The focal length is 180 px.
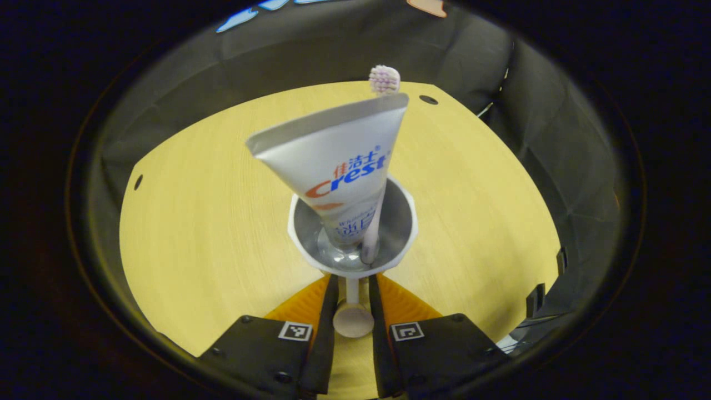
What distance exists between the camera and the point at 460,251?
238 millimetres

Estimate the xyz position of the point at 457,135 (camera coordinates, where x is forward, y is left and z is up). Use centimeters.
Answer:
(35.8, -25.4, 19.2)

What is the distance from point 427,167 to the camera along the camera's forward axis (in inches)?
11.95

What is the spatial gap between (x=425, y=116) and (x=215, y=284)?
1.938ft

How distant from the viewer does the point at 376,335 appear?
71mm

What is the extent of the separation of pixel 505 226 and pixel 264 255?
430 millimetres

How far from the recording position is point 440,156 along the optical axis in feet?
1.052

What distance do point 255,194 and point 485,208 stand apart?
41.1cm

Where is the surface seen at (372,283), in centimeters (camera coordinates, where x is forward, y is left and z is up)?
(12.8, -1.4, -7.1)

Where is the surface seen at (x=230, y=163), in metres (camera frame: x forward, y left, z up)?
(0.270, 0.237, 0.089)

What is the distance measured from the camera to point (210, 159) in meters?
0.269

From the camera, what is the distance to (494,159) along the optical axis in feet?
1.092

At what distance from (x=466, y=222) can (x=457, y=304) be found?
0.158m

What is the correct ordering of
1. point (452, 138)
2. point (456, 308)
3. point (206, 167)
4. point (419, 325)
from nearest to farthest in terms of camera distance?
point (419, 325)
point (456, 308)
point (206, 167)
point (452, 138)

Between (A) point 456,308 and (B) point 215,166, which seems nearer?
(A) point 456,308

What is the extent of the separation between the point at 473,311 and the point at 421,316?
23.0 cm

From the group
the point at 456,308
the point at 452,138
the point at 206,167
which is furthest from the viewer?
the point at 452,138

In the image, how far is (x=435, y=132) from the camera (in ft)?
1.160

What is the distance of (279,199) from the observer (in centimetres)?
24.9

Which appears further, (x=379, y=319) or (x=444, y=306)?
(x=444, y=306)

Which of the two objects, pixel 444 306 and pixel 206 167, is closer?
pixel 444 306

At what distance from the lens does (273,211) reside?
24.0cm

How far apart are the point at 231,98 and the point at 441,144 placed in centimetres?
56.3
